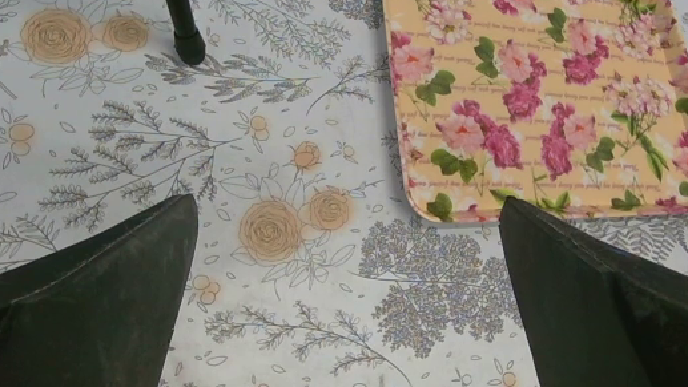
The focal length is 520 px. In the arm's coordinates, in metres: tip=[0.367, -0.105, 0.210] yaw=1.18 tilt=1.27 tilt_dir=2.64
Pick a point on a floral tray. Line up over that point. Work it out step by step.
Floral tray: pixel (546, 88)
Spot straight below the gripper: (252, 283)
Offset right in the picture ~ 0.224 m
Offset up in the picture ~ 0.162 m
Picture right, in the arm's axes = (cos(yaw), sin(yaw)) = (cos(1.18), sin(1.18)) = (0.381, 0.925)
Picture up, in the arm's axes = (-sin(yaw), cos(yaw)) = (-0.925, 0.381)
Move = offset right * picture right + offset up * picture up = 0.224 * (0.381, 0.925) + 0.162 * (-0.925, 0.381) = (-0.065, 0.269) m
Goal = tip + move = (0.367, -0.105) + (-0.065, 0.269) = (0.302, 0.164) m
Distance to move = sqrt((-0.065)**2 + 0.269**2) = 0.277 m
Lined up to begin with (within 0.02 m)? 0.277 >= 0.02, so no
